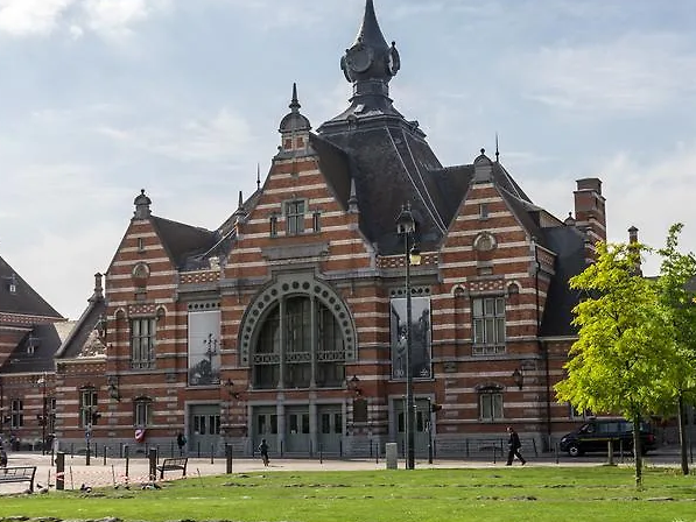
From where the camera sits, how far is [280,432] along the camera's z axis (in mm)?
59774

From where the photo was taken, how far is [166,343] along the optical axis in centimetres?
6444

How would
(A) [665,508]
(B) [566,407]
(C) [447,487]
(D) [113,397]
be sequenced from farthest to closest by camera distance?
(D) [113,397] > (B) [566,407] > (C) [447,487] > (A) [665,508]

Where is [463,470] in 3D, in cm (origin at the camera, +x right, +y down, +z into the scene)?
(420, 761, 4010)

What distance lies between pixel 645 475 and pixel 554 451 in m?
20.9

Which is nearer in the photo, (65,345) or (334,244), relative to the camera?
(334,244)

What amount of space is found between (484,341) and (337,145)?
56.0 feet

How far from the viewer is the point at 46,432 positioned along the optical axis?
79.1m

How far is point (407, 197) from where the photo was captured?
6114cm

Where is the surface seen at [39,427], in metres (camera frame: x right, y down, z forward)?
(-21.96, 11.86, 79.88)

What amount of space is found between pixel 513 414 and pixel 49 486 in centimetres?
2700

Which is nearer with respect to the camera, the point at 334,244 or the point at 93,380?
the point at 334,244

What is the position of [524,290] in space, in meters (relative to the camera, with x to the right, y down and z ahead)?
(8.81, 1.50, 55.26)

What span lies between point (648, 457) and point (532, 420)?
26.5ft

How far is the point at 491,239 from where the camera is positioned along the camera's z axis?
56168mm

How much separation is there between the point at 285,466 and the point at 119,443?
2021cm

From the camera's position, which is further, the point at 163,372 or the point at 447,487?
the point at 163,372

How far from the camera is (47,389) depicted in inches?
3144

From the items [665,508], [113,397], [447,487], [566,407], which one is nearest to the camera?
[665,508]

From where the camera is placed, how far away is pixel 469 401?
56.0m

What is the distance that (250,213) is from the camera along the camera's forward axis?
6248 cm

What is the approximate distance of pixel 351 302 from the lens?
58.8 metres

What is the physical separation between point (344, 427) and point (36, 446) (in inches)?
1127
